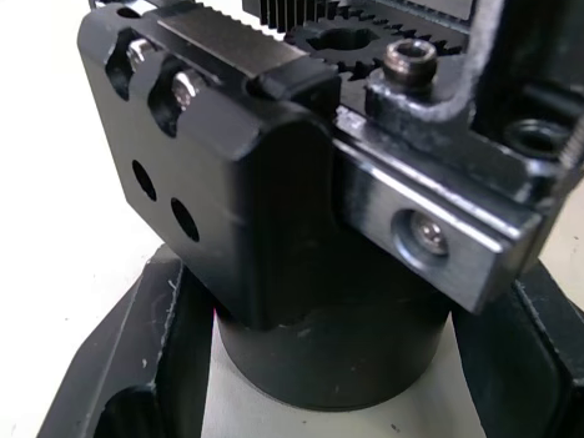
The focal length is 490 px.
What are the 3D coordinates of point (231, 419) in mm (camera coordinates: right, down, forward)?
(-11, 37, 90)

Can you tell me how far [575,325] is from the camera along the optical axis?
6.2 cm

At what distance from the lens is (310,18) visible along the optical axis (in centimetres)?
7.7

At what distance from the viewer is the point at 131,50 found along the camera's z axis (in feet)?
0.182

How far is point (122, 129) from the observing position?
6.0cm

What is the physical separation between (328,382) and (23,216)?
0.092 metres

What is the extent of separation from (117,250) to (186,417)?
6.1 cm

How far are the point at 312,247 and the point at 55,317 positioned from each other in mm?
74

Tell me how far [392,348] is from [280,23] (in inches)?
2.20

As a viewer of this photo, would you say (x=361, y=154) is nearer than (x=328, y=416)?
Yes

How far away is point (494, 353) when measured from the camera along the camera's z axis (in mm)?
72

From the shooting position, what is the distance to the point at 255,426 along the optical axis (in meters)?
0.089

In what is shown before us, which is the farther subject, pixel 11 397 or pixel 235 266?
pixel 11 397

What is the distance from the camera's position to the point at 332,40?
0.211ft

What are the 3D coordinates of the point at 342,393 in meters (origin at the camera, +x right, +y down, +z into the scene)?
(0.008, 0.029, 0.081)

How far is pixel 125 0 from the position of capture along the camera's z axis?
0.063 meters

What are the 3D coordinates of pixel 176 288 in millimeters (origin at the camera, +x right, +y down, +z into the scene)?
(-16, 10, 67)

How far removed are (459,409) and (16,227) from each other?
110 mm

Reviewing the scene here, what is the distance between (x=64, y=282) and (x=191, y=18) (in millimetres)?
75

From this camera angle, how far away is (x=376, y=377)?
0.261 ft
